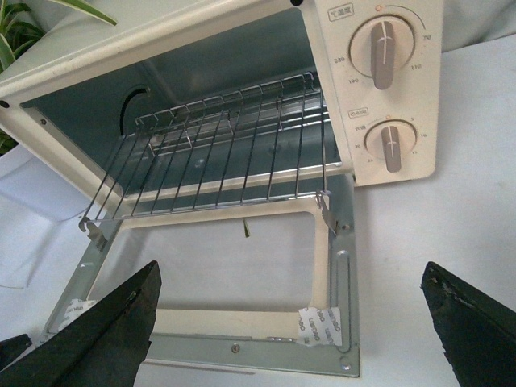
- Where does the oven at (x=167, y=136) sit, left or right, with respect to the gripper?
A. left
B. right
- A.
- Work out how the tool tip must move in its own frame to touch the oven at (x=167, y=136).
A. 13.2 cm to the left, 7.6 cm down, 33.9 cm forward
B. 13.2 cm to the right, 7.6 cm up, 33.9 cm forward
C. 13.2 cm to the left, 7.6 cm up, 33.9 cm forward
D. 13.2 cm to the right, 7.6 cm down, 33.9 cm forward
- A.
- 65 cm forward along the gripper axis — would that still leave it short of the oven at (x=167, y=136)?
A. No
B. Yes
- A.
